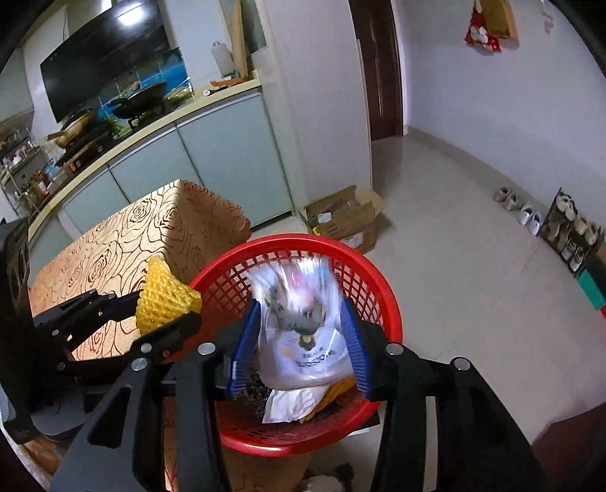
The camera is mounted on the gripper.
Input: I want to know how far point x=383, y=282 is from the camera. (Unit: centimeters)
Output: 18.4
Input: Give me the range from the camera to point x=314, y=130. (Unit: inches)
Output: 29.8
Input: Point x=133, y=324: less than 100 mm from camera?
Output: No.
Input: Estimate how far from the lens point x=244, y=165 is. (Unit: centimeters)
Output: 100.9
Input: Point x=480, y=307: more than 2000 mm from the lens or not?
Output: No.
